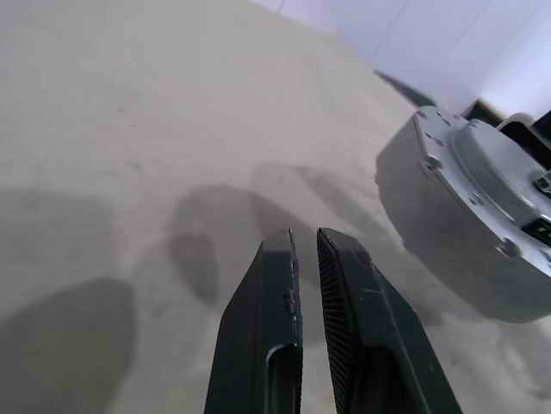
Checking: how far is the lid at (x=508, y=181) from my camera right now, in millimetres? I'd say 121 millimetres.
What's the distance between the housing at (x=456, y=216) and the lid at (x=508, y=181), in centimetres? They're about 2.7 centimetres apart.
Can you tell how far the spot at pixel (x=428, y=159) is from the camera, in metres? Close to 0.123 metres.
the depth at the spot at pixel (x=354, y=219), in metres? Maybe 0.253 metres.
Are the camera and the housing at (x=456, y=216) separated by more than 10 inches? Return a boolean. False
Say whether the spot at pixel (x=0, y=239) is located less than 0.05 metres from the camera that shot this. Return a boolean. False
